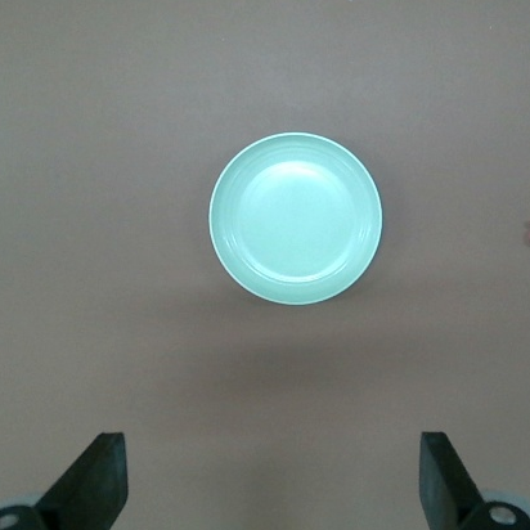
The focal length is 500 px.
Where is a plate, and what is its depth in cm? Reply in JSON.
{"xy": [295, 216], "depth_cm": 58.9}
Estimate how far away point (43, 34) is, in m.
0.560
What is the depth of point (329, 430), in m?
0.637
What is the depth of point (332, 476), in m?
0.647
